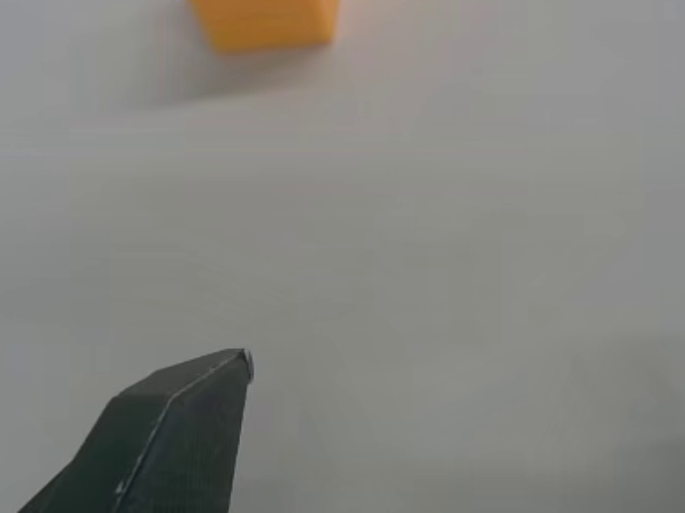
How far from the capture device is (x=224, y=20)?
16.9 centimetres

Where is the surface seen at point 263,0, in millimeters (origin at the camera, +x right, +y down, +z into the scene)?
(-17, -57, 164)

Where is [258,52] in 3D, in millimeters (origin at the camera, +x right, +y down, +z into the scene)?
(-19, -48, 173)

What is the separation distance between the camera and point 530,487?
3.92 inches

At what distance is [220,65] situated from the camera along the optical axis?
6.86 inches

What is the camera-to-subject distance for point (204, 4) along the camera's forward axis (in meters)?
0.17

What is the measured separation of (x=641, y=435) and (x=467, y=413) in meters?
0.03

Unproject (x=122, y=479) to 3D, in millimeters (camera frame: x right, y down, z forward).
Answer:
(-19, 20, 63)

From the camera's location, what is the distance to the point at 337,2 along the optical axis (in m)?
0.17

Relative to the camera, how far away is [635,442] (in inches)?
3.80

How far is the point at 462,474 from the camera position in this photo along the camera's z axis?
0.10 m

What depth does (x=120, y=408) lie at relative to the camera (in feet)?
0.24

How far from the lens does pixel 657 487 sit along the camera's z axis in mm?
91

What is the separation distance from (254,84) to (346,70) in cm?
2.1

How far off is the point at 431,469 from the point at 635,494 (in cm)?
3.0

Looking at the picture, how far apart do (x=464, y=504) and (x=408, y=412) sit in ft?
0.06
